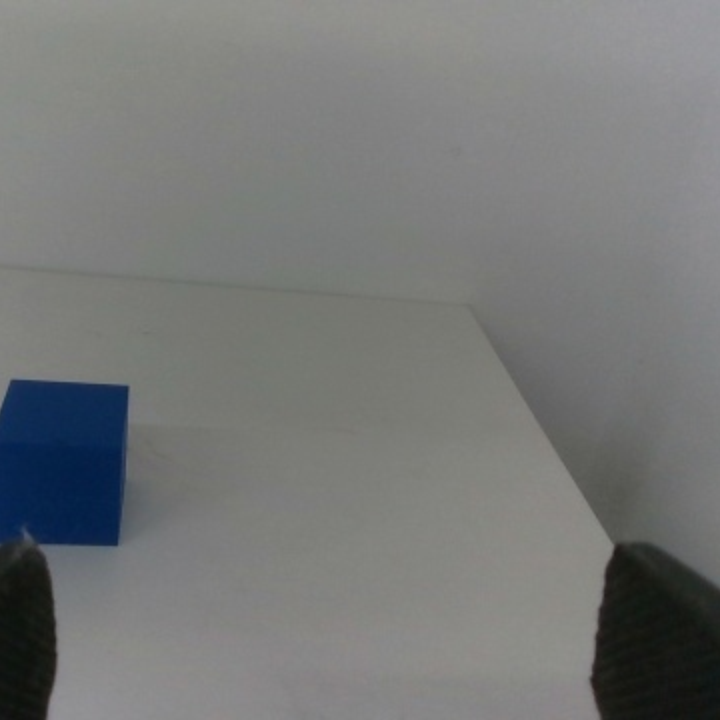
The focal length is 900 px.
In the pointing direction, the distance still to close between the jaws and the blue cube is 226 millimetres.
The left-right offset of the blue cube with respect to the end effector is 96 millimetres to the left.
